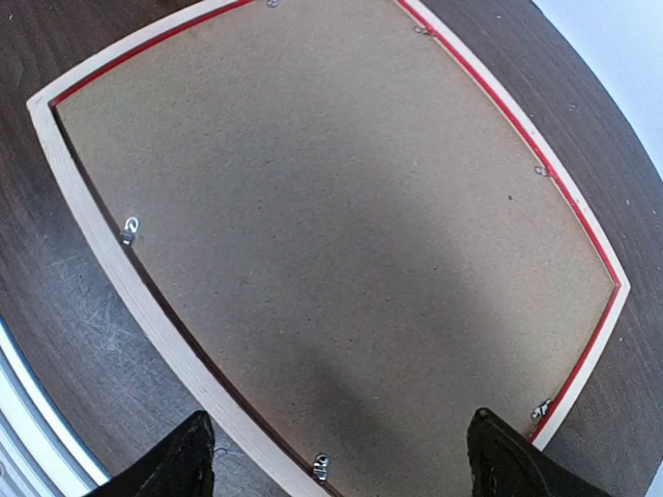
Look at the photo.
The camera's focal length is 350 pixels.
Looking at pixel 615,347 and pixel 411,193, what sits nearer the lens is pixel 411,193.
The camera depth at pixel 510,118 is 276 millimeters.
The distance from the camera to pixel 541,121 is 308 millimeters.
